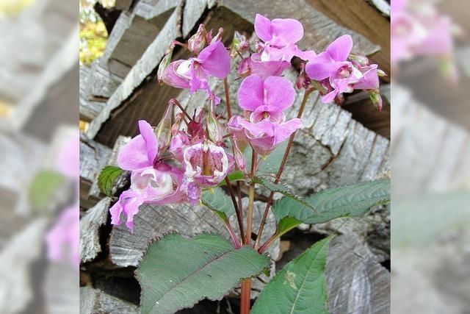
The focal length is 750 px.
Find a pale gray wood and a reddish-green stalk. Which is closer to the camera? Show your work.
Pale gray wood: at (139, 70), depth ≈ 53.5 cm
Reddish-green stalk: at (281, 168), depth ≈ 43.7 cm
Depths: 43.7 < 53.5
Answer: reddish-green stalk
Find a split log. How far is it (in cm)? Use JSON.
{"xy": [92, 229], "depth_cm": 45.6}
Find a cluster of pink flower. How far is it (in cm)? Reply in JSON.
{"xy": [238, 129], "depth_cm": 39.9}
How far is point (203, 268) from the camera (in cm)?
38.2
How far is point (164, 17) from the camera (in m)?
0.54
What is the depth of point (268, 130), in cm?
38.6
